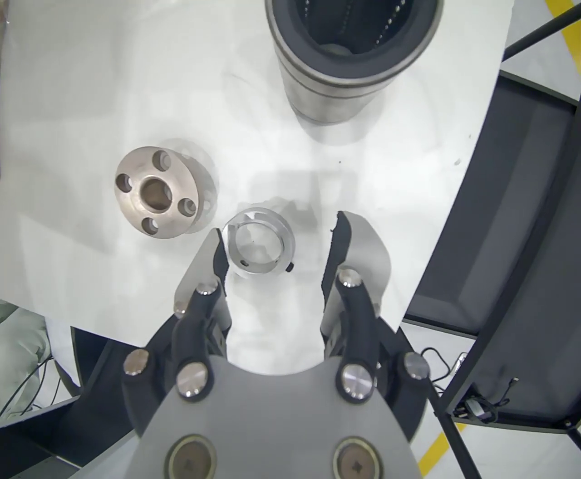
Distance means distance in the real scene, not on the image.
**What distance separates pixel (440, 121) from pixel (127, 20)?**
I'd say 201 millimetres.

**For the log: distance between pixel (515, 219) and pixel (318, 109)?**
They're about 886 millimetres apart.

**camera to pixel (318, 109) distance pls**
Around 96 millimetres.

